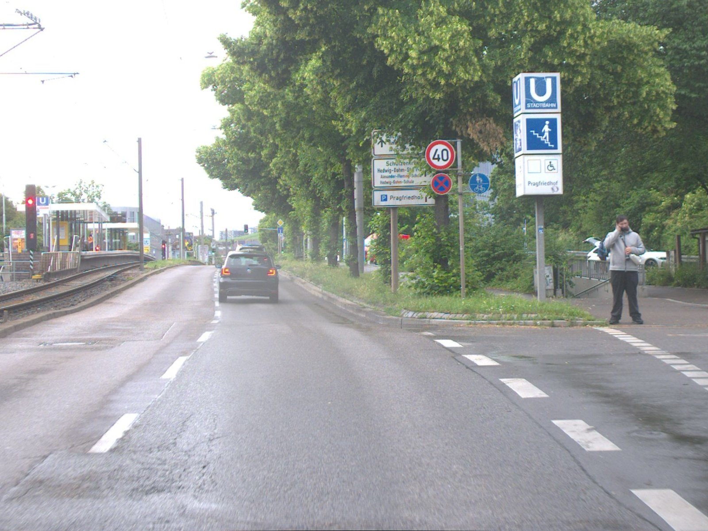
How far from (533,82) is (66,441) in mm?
17215

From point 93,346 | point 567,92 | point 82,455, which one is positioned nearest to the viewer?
point 82,455

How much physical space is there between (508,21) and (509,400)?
709 inches

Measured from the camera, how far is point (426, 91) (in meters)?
30.6

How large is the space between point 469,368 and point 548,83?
36.6 ft

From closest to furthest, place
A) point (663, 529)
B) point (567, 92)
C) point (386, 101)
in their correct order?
point (663, 529) < point (567, 92) < point (386, 101)

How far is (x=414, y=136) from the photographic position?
1343 inches

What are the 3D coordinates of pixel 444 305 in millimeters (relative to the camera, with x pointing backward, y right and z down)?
(-27844, 1663, 722)

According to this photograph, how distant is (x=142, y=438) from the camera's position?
36.8 feet

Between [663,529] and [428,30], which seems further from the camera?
[428,30]

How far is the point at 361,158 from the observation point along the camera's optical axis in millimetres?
54164

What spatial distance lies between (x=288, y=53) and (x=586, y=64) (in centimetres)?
700

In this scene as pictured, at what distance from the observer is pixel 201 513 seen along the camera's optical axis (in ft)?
27.1

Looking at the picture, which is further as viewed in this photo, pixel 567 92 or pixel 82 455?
pixel 567 92

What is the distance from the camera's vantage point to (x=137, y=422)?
1193 cm

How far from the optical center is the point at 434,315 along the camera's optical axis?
2740cm

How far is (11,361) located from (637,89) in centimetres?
1714

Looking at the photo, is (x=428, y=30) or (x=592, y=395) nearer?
(x=592, y=395)

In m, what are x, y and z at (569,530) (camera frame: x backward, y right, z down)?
(-8.09, 1.15, 1.40)

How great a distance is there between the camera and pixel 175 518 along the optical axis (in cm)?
815

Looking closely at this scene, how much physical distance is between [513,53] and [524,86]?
10.7 ft

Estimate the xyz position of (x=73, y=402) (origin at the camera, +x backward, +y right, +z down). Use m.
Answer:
(-13.53, -2.50, 1.21)

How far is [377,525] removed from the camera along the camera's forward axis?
8.04m
